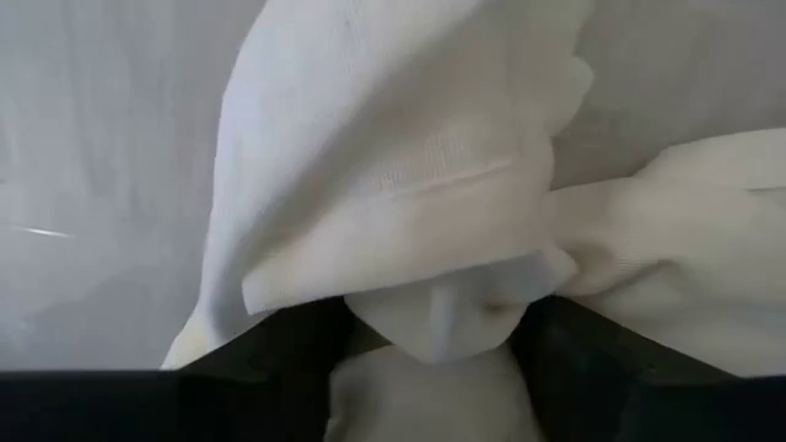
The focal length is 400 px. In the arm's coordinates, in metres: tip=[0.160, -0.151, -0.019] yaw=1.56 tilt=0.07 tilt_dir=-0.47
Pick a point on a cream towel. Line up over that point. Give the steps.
Cream towel: at (436, 322)
Going straight down, the gripper lands at: (432, 294)
Gap right in the image ≈ -0.001 m
Gap up in the image ≈ 0.015 m (measured parallel to the ground, though from here the point appears below the landing spot)
Image right, in the arm's axes = (cos(yaw), sin(yaw)) = (cos(1.56), sin(1.56)) = (0.011, 1.000)
Image up, in the arm's axes = (-sin(yaw), cos(yaw)) = (-1.000, 0.011)
Move = gap right × image right + gap up × image up = -0.001 × (0.011, 1.000) + 0.015 × (-1.000, 0.011) = (-0.015, -0.001) m
Goal = tip + move = (0.160, -0.151) + (-0.015, -0.001) = (0.145, -0.152) m
Length of the move = √((-0.015)² + (-0.001)²) = 0.015 m
Lined up before moving (within 0.02 m)? 0.015 < 0.02, so yes
